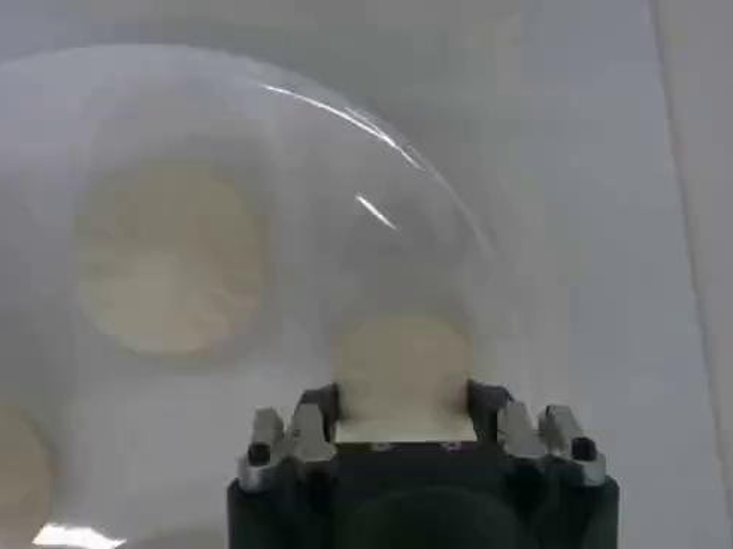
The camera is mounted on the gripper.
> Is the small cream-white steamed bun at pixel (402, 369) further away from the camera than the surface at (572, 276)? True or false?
False
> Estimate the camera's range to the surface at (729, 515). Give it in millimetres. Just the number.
285
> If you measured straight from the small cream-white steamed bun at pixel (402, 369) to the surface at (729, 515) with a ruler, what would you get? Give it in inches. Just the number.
10
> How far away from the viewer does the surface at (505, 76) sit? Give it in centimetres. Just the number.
28
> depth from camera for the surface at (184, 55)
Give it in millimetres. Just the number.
207
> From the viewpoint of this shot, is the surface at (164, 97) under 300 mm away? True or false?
True
